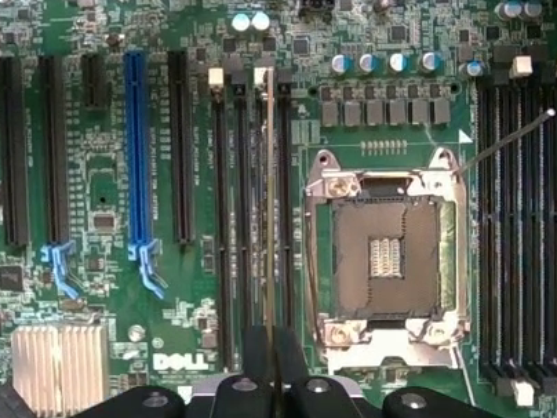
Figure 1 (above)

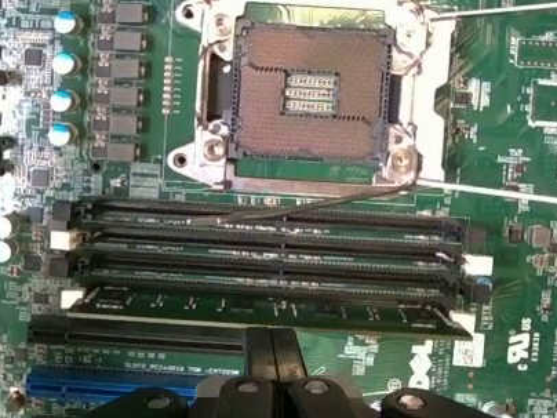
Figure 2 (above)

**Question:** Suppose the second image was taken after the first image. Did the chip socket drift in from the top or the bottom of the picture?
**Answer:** the bottom

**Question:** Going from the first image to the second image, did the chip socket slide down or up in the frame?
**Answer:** up

